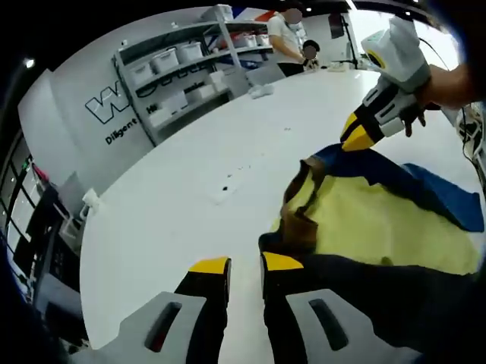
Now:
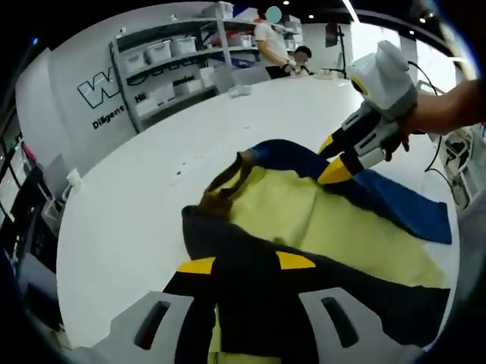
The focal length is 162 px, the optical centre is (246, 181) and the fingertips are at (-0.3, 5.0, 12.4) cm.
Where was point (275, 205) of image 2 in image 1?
[359, 218]
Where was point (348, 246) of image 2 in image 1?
[427, 251]
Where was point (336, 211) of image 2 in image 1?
[409, 216]
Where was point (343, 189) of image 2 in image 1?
[408, 192]
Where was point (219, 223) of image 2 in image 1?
[316, 256]
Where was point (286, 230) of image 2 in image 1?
[386, 247]
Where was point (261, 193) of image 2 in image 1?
[337, 206]
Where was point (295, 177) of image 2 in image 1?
[366, 185]
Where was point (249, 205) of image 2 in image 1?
[327, 221]
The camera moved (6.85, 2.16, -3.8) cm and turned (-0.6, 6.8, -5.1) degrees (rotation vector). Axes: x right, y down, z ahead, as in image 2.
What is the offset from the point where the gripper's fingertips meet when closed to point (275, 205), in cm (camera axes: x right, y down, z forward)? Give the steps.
In image 1: (359, 218)
Lens distortion: too large to triangulate
Depth ≈ 21.3 cm
Right of the camera = (x − centre x) × depth / focal length = (275 − 246) × 21.3 / 162 = 3.8 cm
Down from the camera = (y − centre y) × depth / focal length = (205 − 181) × 21.3 / 162 = 3.2 cm
From the fingertips = (right, down, depth) − fingertips = (3.8, 3.2, 21.3) − (-0.3, 5.0, 12.4) = (4.1, -1.8, 8.9) cm
Between the fingers? no
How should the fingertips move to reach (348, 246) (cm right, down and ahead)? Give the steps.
In image 1: (427, 251)
Lens distortion: too large to triangulate
Depth ≈ 14.7 cm
Right of the camera ≈ 11.7 cm
Down from the camera ≈ 7.5 cm
From the fingertips = (right, down, depth) − fingertips = (11.7, 7.5, 14.7) − (-0.3, 5.0, 12.4) = (12.0, 2.5, 2.3) cm
Between the fingers? no
